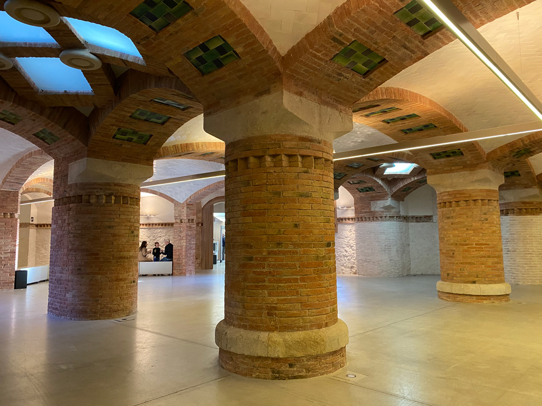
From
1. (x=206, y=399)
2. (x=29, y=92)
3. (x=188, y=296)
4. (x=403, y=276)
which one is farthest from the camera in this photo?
(x=403, y=276)

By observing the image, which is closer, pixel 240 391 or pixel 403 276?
pixel 240 391

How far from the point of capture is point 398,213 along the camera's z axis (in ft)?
57.0

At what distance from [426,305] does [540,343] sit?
3440 mm

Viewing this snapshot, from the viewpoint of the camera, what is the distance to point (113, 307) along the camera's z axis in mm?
8086

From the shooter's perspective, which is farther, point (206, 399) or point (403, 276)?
point (403, 276)

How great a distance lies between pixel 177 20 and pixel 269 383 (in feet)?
12.8

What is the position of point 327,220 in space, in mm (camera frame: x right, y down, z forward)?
(684, 213, 4910)

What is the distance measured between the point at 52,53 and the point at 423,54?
17.1ft

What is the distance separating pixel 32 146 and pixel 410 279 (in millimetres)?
13347

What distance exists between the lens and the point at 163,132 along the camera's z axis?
8.08 meters

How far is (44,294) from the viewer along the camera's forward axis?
39.3 ft

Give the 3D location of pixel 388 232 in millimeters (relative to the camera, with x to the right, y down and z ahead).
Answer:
(4925, 1229, 17078)

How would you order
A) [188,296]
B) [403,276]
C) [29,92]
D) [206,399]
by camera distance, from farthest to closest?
[403,276] → [188,296] → [29,92] → [206,399]

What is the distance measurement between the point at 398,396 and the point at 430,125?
621 centimetres

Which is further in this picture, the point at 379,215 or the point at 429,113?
the point at 379,215

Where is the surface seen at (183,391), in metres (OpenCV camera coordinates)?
(-0.87, 1.88, 4.06)

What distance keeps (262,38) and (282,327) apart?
3.19 metres

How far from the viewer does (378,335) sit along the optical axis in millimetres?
6328

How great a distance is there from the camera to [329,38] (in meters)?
4.39

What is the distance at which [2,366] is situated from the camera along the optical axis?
495cm

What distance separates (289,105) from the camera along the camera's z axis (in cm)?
473

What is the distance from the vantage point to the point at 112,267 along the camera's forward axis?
26.7 ft
